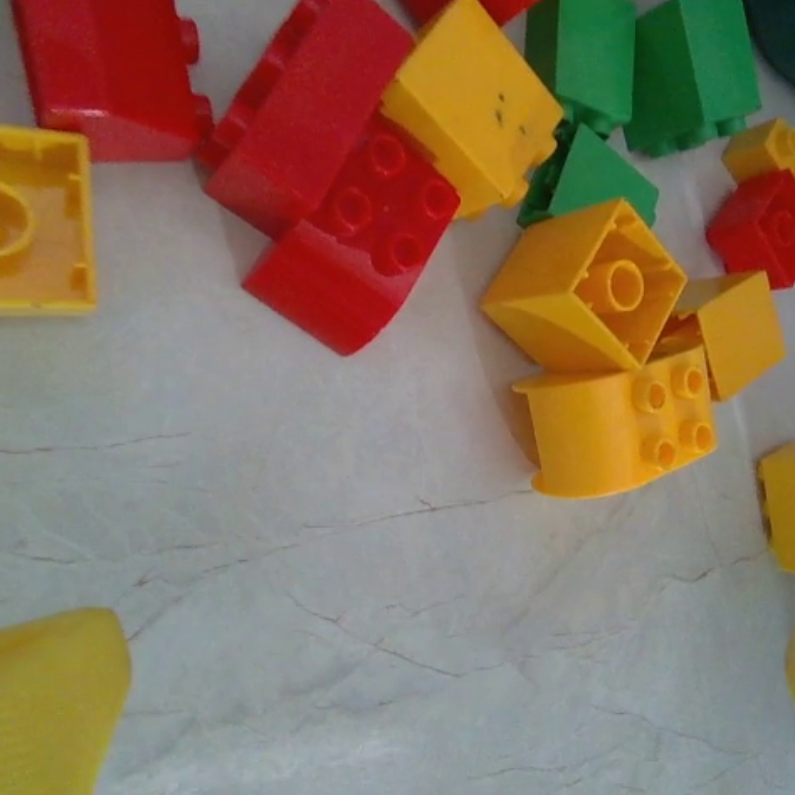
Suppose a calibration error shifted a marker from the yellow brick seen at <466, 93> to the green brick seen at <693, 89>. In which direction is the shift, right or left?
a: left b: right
b: right
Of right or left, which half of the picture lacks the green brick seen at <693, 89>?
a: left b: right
a: left
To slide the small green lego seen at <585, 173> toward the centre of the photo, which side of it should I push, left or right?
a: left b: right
b: right
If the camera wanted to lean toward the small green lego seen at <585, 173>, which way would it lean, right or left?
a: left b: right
b: right
